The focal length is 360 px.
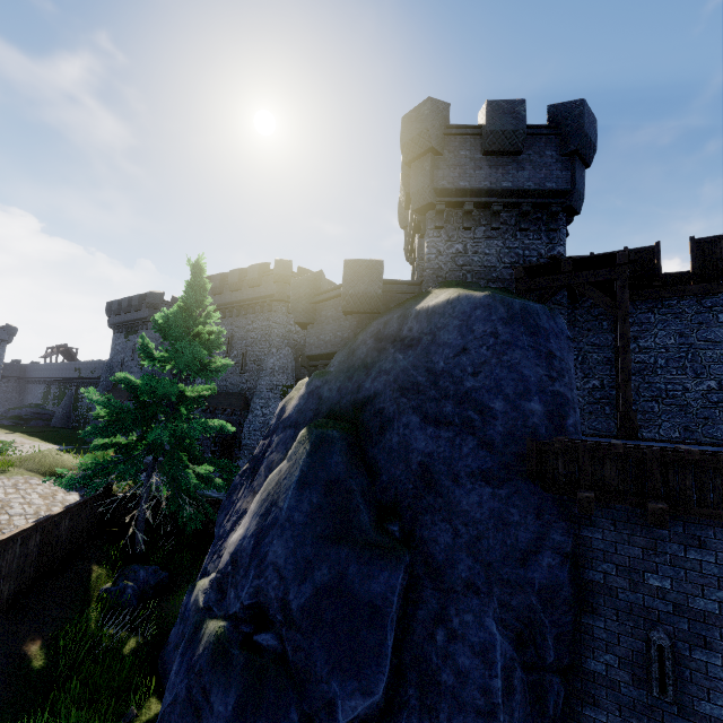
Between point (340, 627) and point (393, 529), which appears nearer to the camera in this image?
point (340, 627)

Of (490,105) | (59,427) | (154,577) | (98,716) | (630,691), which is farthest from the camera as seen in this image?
(59,427)

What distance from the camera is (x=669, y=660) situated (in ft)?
19.2

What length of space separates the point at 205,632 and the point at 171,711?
1264 mm

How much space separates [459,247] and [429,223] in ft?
4.71

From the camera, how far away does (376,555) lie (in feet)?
22.9

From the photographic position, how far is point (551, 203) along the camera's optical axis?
41.6 feet

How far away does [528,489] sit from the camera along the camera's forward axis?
7211 millimetres

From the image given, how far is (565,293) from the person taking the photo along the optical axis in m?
12.7

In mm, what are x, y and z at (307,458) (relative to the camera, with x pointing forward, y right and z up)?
(8156, -1211, -2179)

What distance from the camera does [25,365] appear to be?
70938mm

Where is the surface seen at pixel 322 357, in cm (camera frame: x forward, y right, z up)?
(1414, -152, 15)

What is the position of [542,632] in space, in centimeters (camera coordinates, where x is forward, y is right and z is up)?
(646, 324, -484)

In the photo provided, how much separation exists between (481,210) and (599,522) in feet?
35.1

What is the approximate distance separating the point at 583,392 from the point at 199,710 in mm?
13666

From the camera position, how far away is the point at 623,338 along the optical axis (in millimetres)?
9695

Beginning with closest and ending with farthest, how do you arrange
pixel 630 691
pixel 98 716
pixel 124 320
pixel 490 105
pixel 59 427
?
pixel 630 691 → pixel 98 716 → pixel 490 105 → pixel 124 320 → pixel 59 427

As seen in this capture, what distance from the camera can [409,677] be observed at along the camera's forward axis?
6168mm

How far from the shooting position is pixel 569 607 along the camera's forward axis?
6.48m

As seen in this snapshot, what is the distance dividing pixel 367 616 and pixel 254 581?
7.30 feet

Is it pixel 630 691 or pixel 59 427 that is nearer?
pixel 630 691

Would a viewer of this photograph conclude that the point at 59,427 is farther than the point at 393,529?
Yes

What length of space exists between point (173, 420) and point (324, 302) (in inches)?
269
